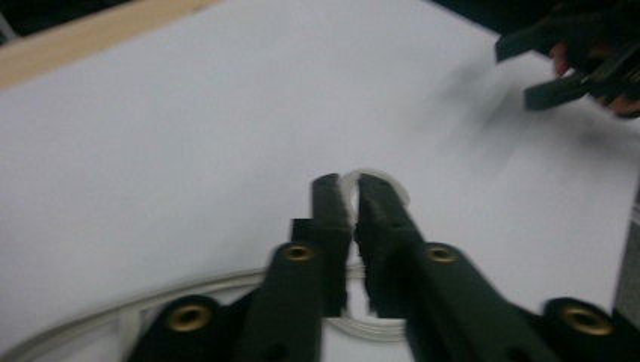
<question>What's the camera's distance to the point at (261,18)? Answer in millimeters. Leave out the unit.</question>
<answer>420</answer>
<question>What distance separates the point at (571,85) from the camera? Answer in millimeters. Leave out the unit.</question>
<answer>261</answer>
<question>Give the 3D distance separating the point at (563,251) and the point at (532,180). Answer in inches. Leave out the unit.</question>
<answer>2.9</answer>
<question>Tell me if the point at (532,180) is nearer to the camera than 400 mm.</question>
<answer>Yes.</answer>
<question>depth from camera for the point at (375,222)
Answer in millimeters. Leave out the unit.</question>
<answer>86</answer>
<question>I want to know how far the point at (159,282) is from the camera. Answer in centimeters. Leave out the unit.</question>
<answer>21.5</answer>
